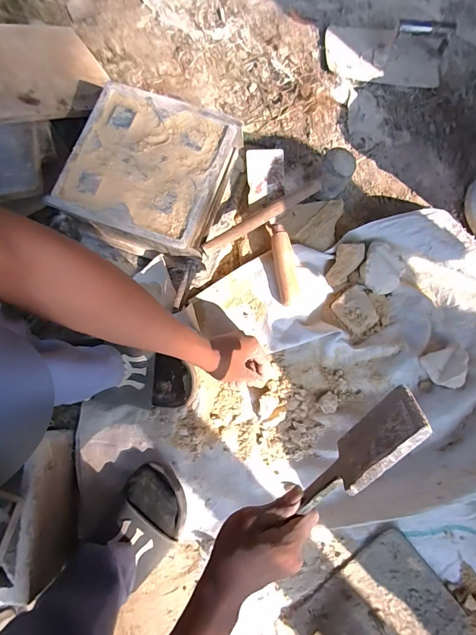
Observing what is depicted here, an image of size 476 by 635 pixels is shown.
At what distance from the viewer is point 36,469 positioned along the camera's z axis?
458 millimetres

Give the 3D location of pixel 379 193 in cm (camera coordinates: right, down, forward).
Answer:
(26.6, -23.4, 63.4)

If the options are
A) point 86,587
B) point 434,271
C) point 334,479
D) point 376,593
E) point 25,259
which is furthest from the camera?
point 434,271

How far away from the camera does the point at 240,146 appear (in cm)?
57.0

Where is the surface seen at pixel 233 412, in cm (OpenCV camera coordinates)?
(-0.8, 15.9, 56.6)

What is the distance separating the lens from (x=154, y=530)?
0.484 metres

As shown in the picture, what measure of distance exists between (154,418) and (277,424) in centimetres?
20.3

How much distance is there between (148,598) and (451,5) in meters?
1.276

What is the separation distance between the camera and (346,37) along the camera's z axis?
708mm

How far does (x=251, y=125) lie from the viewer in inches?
26.36

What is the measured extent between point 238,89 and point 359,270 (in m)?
0.454

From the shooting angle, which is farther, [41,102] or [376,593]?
[41,102]

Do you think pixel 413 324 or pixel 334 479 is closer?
pixel 334 479

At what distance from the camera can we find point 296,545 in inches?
12.80

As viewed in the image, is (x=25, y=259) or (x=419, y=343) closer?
(x=25, y=259)

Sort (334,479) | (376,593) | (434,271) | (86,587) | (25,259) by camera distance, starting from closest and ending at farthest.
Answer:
(25,259) → (334,479) → (86,587) → (376,593) → (434,271)

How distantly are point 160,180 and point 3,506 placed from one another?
48.9 cm

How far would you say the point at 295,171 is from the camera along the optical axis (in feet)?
2.115

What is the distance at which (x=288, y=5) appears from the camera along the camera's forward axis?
75.5 centimetres

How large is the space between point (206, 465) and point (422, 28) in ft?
2.861

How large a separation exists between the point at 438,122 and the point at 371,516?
71.9 centimetres

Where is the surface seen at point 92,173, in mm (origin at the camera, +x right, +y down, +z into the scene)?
(-222, -220, 514)

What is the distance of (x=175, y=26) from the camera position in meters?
0.734
